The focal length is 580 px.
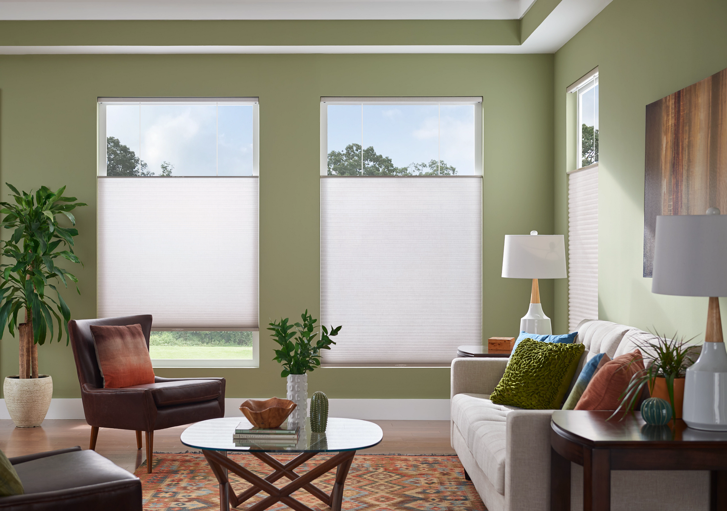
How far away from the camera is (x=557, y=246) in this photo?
4156 mm

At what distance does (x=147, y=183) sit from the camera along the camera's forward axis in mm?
5207

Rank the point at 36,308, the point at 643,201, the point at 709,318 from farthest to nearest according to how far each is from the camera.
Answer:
1. the point at 36,308
2. the point at 643,201
3. the point at 709,318

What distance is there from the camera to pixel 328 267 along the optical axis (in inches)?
204

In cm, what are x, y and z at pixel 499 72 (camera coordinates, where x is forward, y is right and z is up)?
(521, 123, 165)

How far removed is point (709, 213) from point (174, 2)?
14.5 ft

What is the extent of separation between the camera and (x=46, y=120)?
5.20m

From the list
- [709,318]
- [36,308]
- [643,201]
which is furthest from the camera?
[36,308]

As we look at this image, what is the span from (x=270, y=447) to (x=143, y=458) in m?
1.86

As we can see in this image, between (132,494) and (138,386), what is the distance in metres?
2.09

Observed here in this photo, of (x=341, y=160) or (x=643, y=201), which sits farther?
(x=341, y=160)

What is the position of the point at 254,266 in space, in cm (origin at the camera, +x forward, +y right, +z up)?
(520, -98, -10)

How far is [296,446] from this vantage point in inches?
104

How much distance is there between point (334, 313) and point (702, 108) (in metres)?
3.28

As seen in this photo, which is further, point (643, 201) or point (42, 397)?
point (42, 397)

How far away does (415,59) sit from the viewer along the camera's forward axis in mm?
5180

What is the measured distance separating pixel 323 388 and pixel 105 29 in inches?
143

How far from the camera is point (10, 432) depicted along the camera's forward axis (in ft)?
15.3

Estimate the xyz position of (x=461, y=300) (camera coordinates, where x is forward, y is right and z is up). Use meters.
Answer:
(5.18, 0.88, -0.40)

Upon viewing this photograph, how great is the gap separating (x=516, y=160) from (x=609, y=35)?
4.62 ft

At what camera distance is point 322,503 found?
3.23 m

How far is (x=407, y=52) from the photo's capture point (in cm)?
516
